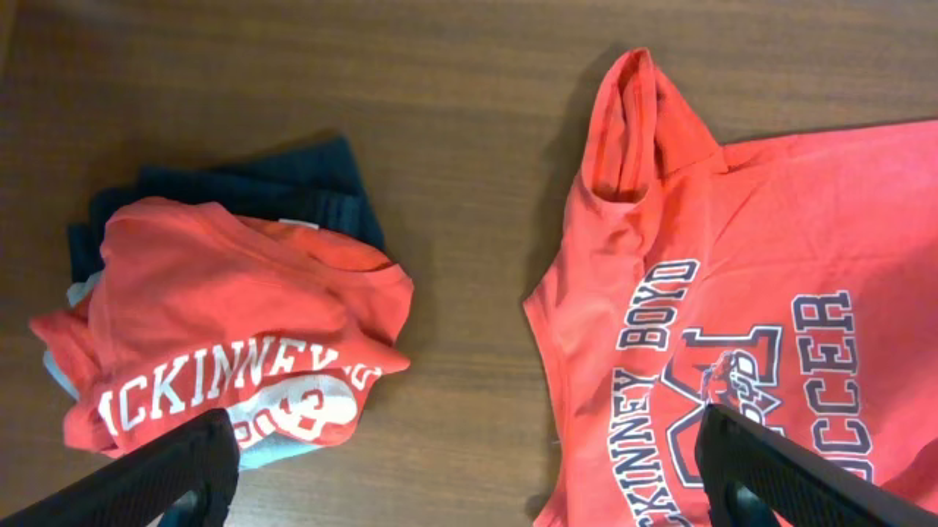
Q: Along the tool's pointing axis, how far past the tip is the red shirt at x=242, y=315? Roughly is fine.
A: Something like 24 cm.
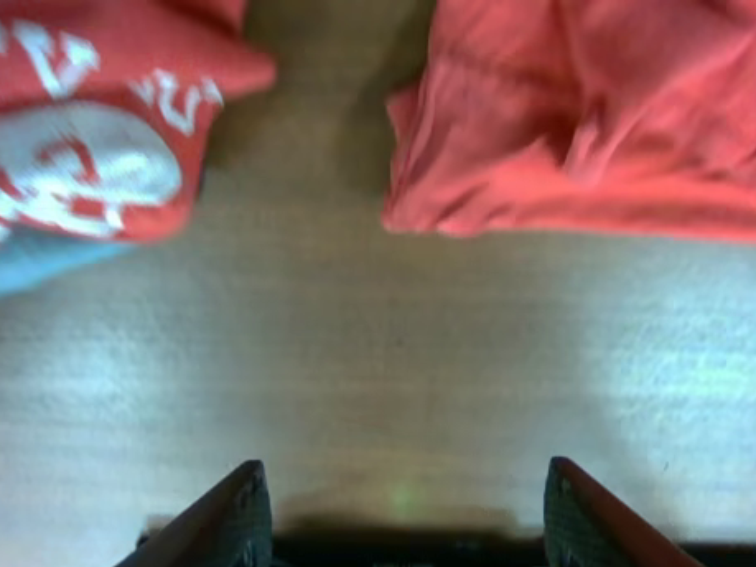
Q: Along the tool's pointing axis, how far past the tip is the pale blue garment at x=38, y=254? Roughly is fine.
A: Something like 14 cm.
